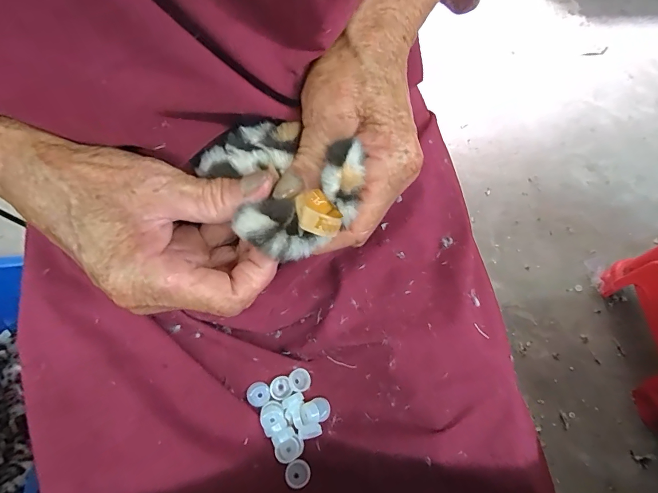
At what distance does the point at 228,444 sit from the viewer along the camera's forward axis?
25.5cm

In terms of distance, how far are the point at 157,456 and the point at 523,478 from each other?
21.5 cm

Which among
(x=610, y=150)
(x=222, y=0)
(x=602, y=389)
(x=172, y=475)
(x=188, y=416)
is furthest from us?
(x=610, y=150)

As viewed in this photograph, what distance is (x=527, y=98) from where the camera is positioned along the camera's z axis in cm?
134.4

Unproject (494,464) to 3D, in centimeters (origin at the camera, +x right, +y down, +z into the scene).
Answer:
(9.7, 12.8, 21.5)

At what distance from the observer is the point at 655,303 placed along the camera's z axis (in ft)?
2.443

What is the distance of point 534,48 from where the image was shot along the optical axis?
1489 mm

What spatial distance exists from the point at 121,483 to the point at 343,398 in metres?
0.140

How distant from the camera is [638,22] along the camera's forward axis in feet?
4.882

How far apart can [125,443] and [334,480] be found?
0.432ft

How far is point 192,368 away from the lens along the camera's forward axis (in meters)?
0.263

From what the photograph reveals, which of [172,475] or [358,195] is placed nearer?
[358,195]

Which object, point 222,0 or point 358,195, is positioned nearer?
point 222,0

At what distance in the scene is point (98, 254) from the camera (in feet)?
0.551

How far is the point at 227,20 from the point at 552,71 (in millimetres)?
1632

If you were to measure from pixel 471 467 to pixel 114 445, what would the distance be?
209 mm

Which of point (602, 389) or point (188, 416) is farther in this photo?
point (602, 389)

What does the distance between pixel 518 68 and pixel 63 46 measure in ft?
5.472

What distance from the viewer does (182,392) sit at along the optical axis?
257mm

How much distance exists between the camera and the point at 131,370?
0.250m

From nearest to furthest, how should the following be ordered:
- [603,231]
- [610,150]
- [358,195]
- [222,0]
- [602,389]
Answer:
[222,0] → [358,195] → [602,389] → [603,231] → [610,150]

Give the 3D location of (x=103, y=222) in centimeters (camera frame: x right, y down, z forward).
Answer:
(-9.5, -1.0, 16.8)

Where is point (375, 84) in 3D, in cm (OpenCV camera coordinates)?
(2.3, -7.6, 17.7)
